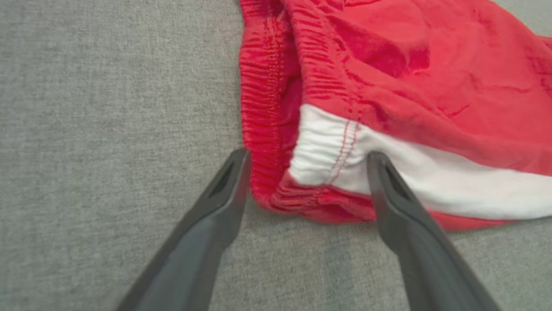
The distance from the camera to the point at (x=105, y=48) comes out to 12.4cm.
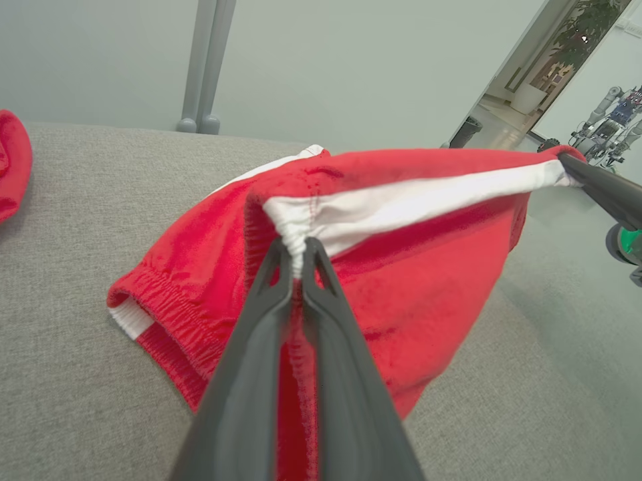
The distance from the camera to the point at (x=381, y=111) comes out to 90.5cm.
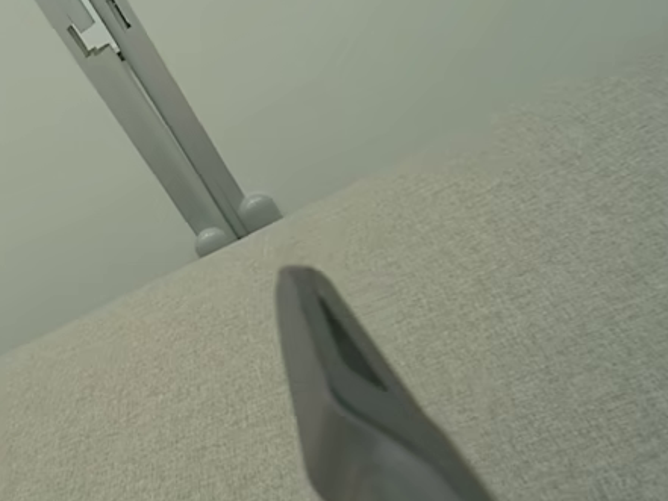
The distance from the camera to the point at (x=499, y=253) comes out to 34.8cm.
